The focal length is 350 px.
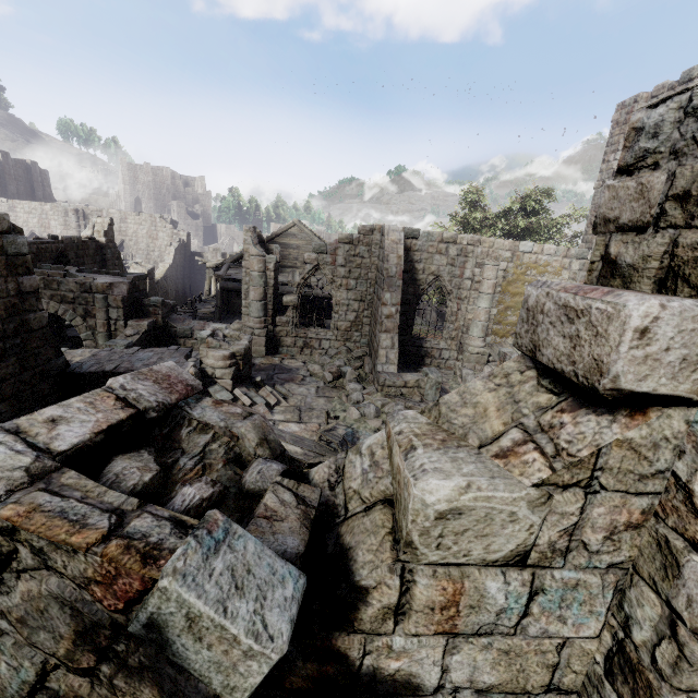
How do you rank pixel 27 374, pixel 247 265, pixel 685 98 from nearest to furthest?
1. pixel 685 98
2. pixel 27 374
3. pixel 247 265

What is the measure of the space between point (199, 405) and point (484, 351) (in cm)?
1538

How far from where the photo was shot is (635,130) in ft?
6.53

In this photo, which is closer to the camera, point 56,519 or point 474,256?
point 56,519

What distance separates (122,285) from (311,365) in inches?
331

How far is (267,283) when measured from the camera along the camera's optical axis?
588 inches

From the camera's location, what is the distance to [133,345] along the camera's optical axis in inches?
534

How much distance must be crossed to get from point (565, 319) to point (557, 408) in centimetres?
47

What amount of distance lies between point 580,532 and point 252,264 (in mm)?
14401

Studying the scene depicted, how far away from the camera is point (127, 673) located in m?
1.17

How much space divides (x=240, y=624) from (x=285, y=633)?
0.15m

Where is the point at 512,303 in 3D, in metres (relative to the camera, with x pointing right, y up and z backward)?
(7.49, 2.08, -16.03)

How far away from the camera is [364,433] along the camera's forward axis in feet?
32.9

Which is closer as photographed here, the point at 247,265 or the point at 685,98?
the point at 685,98

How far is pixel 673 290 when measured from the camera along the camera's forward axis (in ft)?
5.56

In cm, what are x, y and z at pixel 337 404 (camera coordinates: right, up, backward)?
(-38, -181, -1150)

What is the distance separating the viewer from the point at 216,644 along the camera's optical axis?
1.09 m

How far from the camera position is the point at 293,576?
1.31 m

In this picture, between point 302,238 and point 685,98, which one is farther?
point 302,238

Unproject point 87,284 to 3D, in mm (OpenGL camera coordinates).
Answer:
(-10291, 2557, -13750)

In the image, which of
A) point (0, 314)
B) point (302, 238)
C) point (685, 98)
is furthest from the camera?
point (302, 238)

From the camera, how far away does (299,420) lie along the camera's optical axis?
1035 cm

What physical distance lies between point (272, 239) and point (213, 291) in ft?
31.5
